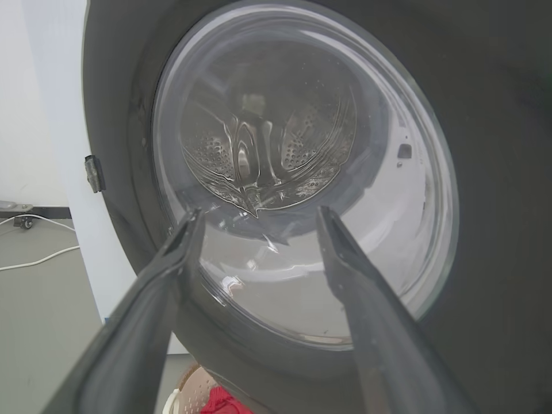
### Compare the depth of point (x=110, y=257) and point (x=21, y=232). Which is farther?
point (x=21, y=232)

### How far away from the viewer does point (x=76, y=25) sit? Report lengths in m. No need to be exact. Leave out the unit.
0.30

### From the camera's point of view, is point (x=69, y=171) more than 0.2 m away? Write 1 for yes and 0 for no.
1

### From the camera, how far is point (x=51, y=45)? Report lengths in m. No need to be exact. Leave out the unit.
0.30

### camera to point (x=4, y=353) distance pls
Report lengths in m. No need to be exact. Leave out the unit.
0.58

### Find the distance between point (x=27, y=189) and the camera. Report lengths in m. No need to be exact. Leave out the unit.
0.97

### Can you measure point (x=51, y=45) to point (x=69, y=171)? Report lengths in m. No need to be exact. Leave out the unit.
0.16

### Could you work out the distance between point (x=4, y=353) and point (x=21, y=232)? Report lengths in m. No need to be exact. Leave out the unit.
0.54

